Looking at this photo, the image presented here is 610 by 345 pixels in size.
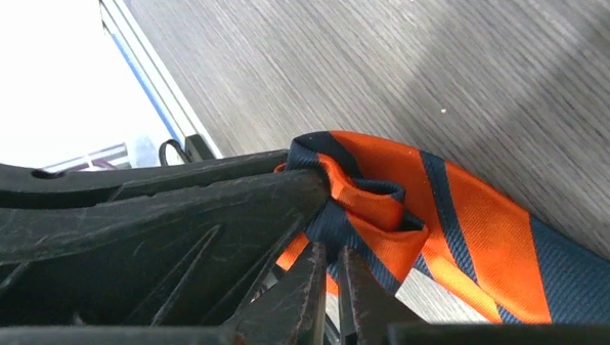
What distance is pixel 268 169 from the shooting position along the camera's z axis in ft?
0.501

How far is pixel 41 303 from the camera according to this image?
12.1 cm

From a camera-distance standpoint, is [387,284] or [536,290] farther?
[387,284]

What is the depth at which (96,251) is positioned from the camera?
0.403 feet

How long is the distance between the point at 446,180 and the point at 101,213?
0.103m

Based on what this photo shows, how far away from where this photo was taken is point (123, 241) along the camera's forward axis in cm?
12.5

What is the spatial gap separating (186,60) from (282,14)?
0.145 meters

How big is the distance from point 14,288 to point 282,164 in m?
0.083

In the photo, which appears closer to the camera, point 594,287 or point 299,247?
point 594,287

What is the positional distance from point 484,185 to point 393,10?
6.6 cm

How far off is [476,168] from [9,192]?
138mm

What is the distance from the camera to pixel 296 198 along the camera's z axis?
0.143 metres

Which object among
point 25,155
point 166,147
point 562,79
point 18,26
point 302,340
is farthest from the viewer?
point 25,155

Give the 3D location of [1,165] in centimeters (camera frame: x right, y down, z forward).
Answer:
(-9.0, -0.2, 13.8)

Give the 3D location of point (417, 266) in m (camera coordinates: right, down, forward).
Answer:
(0.042, 0.035, 0.161)

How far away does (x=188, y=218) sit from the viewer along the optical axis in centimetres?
13.2

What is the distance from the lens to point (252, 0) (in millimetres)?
227

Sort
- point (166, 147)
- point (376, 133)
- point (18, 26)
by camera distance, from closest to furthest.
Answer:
1. point (376, 133)
2. point (166, 147)
3. point (18, 26)

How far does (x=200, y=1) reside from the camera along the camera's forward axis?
27.8 centimetres

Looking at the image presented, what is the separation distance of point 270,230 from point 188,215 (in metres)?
0.027

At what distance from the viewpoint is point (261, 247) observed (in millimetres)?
146

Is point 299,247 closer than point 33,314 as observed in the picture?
No

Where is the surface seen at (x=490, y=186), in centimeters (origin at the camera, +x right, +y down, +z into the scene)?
(5.9, 0.5, 13.6)
